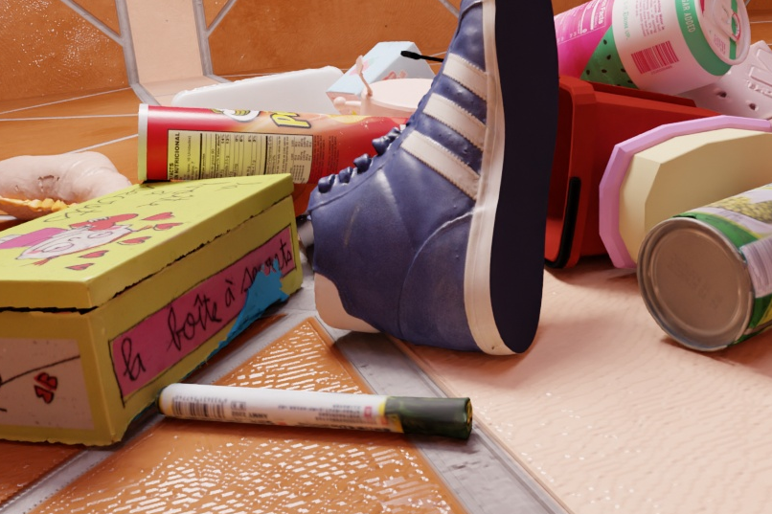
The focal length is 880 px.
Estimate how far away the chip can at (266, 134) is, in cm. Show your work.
Edges: (138, 120), (401, 124)
Real size across the line of sight ~ 18.5 cm
Size in pixels = sqrt((401 - 138)**2 + (124 - 120)**2) = 263 px
Depth = focal length * real size / size in pixels = 880 * 18.5 / 263 = 61.9 cm
